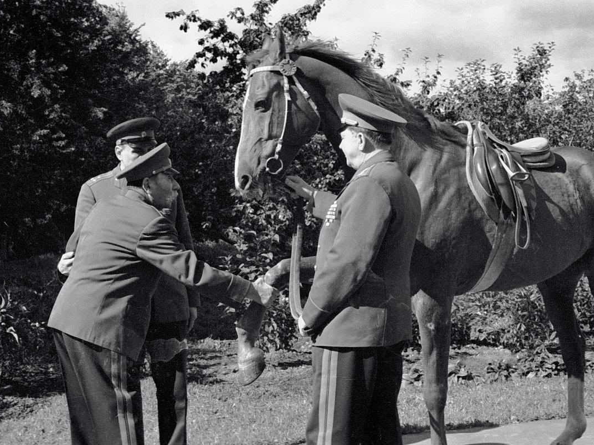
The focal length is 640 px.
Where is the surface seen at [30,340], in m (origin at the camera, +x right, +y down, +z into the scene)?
(-2.89, 1.28, 6.92)

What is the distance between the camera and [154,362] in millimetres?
4119

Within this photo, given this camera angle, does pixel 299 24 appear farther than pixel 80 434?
Yes

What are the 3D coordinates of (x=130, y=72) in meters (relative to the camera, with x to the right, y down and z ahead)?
(-5.40, -4.87, 20.77)

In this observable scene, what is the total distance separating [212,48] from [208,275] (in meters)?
8.02

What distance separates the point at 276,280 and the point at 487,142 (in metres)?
2.00

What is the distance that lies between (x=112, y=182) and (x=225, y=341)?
19.2 feet

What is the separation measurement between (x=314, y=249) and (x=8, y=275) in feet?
21.9

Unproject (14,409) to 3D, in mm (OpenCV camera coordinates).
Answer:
(-2804, 1852, 6323)

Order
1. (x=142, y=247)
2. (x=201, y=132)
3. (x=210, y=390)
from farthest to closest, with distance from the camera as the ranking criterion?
(x=201, y=132) > (x=210, y=390) > (x=142, y=247)

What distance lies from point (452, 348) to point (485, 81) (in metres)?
3.88

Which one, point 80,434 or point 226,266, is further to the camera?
point 226,266

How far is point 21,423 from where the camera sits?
5906 millimetres

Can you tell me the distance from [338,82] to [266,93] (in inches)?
18.5

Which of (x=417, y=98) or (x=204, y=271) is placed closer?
(x=204, y=271)

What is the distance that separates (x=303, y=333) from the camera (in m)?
2.89

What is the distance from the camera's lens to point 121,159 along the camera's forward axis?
4250 millimetres

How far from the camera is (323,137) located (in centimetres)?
887

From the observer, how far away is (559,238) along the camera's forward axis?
15.4ft

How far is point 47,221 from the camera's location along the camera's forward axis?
615 inches

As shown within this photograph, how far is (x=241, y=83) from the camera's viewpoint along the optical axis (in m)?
9.17

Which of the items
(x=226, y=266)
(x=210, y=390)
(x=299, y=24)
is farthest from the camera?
(x=299, y=24)

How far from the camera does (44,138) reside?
14.7 meters
